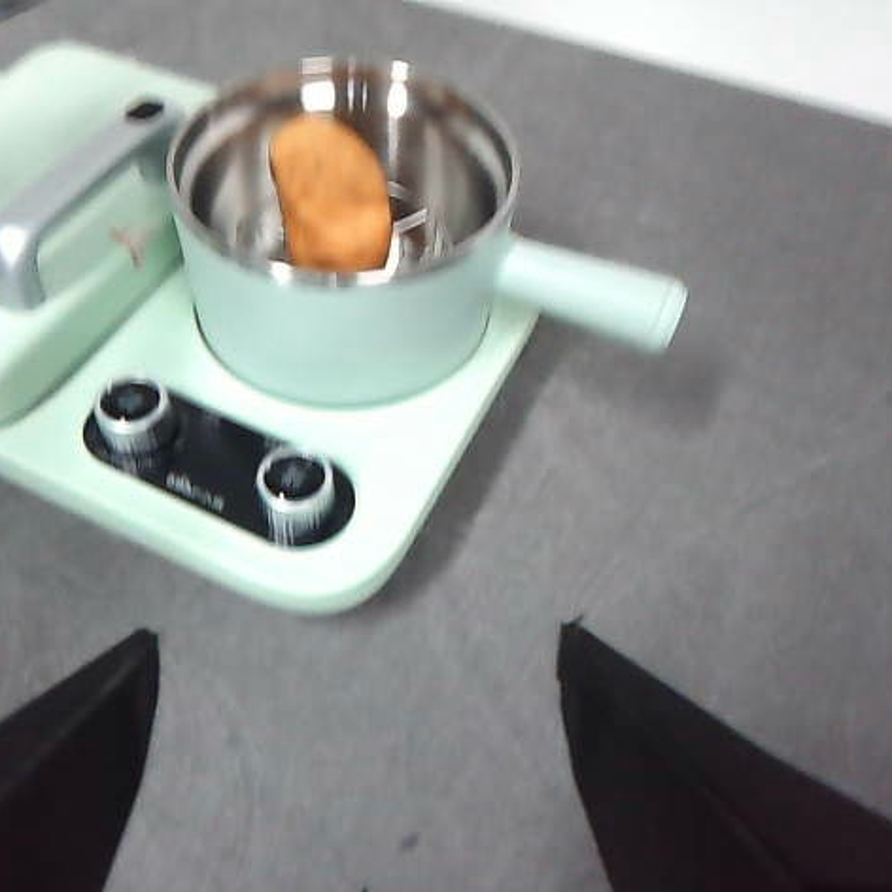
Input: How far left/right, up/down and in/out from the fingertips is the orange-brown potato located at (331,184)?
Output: 12 mm to the left, 46 mm up and 288 mm forward
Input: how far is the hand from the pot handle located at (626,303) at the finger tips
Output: 282 mm
